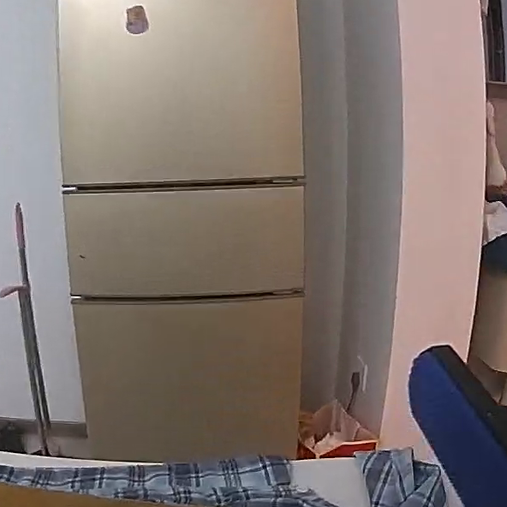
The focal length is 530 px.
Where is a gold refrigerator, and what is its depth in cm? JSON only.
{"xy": [180, 65], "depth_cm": 108.7}
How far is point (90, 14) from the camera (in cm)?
107.6
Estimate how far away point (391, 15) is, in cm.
118.3
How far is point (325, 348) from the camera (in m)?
1.714
